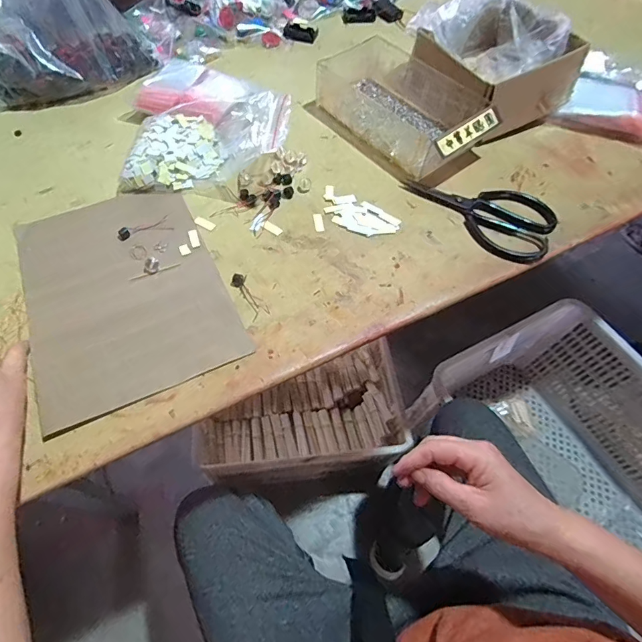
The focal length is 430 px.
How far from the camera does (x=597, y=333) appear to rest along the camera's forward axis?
1028mm

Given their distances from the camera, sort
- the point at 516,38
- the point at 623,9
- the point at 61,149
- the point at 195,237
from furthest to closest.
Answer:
the point at 623,9, the point at 516,38, the point at 61,149, the point at 195,237

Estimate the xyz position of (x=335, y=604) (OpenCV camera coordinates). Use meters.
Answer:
(0.013, 0.322, 0.537)

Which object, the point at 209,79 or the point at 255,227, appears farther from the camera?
the point at 209,79

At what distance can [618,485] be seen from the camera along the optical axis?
45.92 inches

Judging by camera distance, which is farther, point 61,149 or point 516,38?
point 516,38

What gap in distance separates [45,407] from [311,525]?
81.8cm

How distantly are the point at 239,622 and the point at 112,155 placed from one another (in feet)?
1.982

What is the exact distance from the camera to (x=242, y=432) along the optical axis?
98.9cm

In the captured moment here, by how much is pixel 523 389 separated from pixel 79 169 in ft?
3.946

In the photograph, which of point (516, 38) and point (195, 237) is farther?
point (516, 38)

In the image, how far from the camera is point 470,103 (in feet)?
1.953

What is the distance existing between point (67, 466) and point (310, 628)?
0.324 metres

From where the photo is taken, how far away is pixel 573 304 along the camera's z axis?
1036 mm

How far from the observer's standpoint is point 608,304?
1.436 meters

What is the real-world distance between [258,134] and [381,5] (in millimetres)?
507

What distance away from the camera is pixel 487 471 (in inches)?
15.58

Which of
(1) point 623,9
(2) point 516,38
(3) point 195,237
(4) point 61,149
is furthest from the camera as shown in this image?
(1) point 623,9

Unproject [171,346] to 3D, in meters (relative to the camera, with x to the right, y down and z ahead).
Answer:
(-0.156, 0.025, 0.437)

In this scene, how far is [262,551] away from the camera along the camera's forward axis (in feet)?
1.890

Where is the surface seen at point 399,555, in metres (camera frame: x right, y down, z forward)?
(0.161, 0.498, 1.010)

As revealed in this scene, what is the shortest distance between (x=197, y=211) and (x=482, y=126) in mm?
384

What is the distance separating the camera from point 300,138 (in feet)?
1.969
